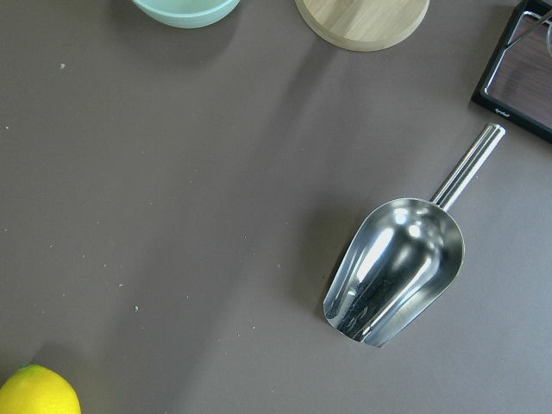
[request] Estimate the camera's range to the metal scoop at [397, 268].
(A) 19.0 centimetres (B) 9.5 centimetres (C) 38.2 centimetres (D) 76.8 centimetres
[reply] (C) 38.2 centimetres
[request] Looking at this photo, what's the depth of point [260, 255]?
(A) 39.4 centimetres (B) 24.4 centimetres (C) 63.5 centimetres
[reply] (A) 39.4 centimetres
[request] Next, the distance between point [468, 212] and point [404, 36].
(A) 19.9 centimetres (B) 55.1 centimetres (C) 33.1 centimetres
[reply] (A) 19.9 centimetres
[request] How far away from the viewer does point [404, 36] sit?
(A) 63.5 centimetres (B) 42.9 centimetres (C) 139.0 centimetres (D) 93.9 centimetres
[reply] (B) 42.9 centimetres
